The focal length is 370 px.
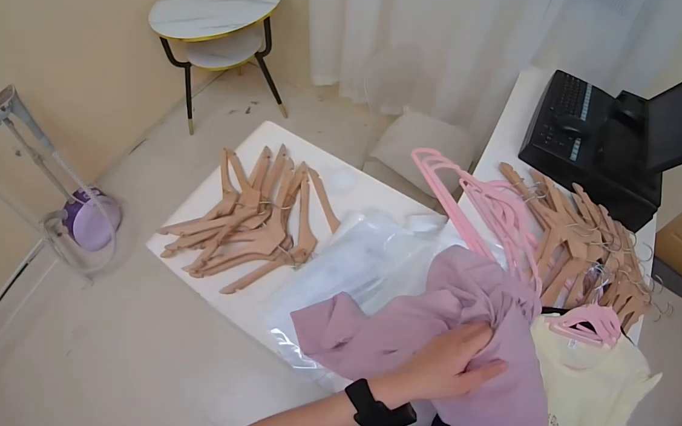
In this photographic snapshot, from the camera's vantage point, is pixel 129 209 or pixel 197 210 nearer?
pixel 197 210

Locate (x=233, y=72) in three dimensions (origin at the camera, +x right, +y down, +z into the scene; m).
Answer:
(-0.597, -0.761, 1.888)

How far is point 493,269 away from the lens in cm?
46.9

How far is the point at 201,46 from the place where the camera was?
4.459 feet

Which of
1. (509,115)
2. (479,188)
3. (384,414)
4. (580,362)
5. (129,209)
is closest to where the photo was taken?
(384,414)

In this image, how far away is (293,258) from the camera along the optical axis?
2.686 ft

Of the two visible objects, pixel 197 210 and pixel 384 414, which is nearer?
pixel 384 414

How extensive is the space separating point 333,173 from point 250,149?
9.44 inches

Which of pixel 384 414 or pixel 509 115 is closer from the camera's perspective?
pixel 384 414

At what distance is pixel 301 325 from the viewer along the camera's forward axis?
72.3 cm

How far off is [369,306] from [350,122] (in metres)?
1.102

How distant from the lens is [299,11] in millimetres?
1615

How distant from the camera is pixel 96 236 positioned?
49.78 inches

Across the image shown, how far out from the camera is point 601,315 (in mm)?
614

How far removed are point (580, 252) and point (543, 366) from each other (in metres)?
0.248

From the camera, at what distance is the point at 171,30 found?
1.164m

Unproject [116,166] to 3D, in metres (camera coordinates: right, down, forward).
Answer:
(-1.048, -0.181, 1.504)

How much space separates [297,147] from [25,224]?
1311 mm

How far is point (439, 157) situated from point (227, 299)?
1.943 ft

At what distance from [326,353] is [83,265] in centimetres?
116.4

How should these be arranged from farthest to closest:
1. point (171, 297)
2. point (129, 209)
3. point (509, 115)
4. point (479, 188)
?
point (129, 209), point (171, 297), point (509, 115), point (479, 188)

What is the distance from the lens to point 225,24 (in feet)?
3.912

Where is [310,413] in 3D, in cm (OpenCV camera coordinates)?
(-3.3, 22.7, 37.5)
